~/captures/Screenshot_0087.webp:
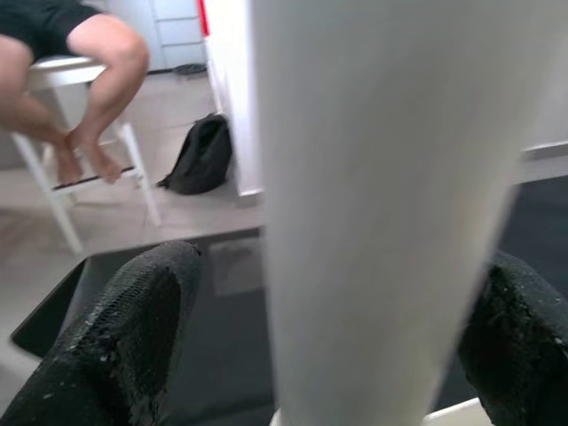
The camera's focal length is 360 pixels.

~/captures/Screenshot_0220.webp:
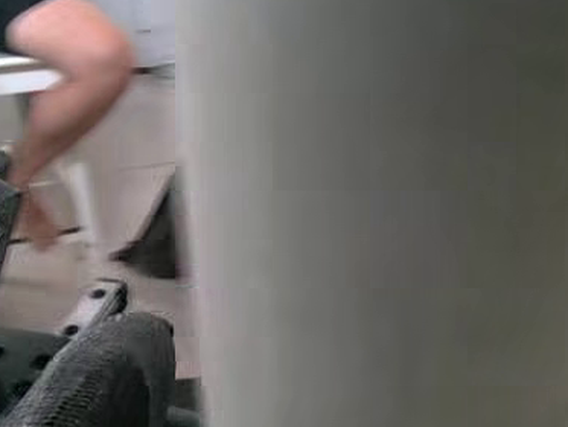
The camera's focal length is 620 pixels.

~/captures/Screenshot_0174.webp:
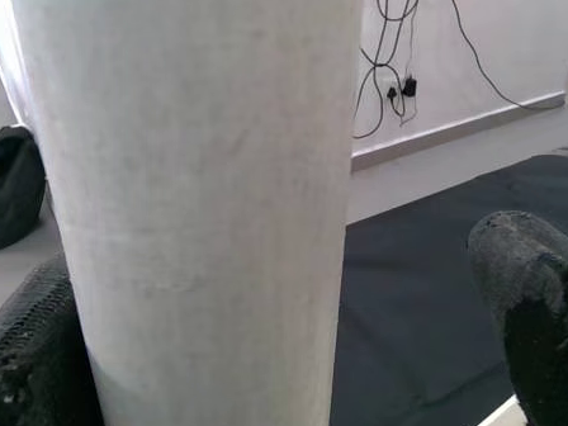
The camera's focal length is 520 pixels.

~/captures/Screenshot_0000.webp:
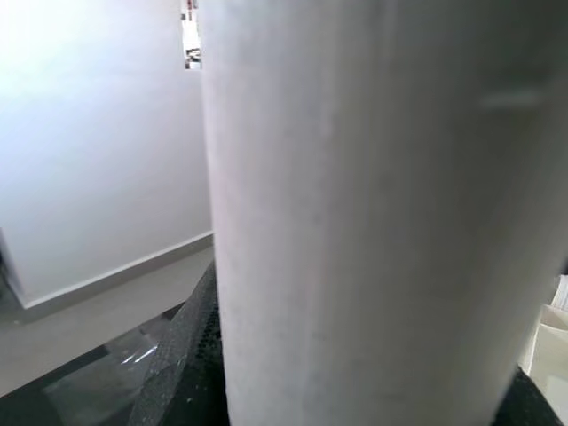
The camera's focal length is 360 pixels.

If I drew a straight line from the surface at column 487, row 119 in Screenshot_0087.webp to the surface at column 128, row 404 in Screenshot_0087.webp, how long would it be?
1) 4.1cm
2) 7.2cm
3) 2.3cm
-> 2)
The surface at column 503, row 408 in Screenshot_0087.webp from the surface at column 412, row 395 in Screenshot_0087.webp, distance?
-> 1.7cm.
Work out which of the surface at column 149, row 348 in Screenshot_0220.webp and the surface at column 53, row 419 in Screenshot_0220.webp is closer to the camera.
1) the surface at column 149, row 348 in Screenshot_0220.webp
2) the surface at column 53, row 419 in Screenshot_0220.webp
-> 2)
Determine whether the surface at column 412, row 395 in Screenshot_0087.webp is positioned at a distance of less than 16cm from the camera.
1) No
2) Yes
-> 2)
